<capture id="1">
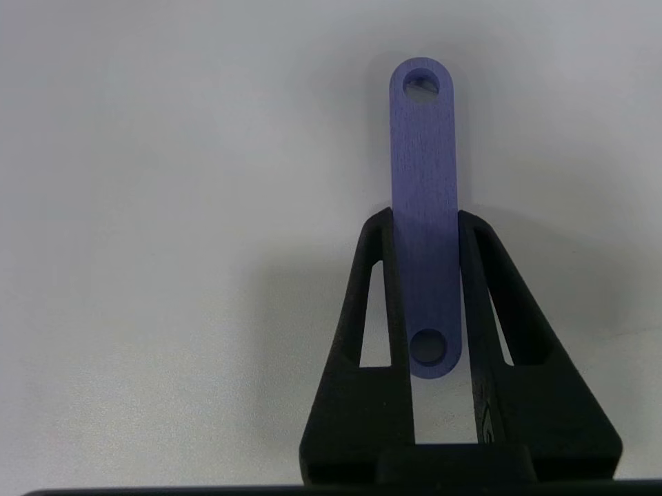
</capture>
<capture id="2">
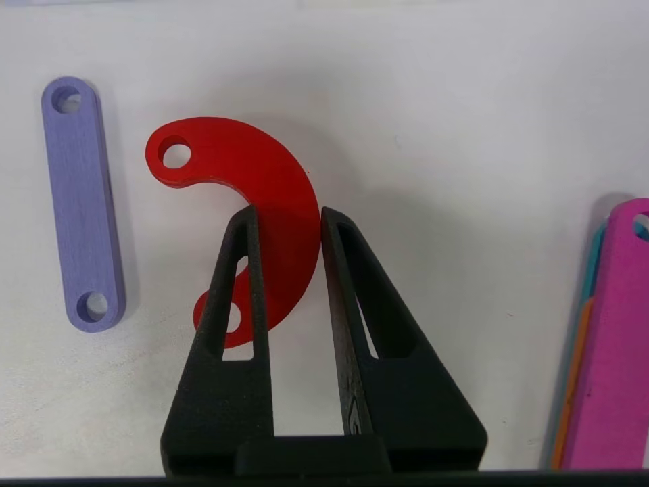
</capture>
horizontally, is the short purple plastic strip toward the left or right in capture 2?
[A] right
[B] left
[B] left
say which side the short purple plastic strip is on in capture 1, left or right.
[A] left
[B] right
[B] right
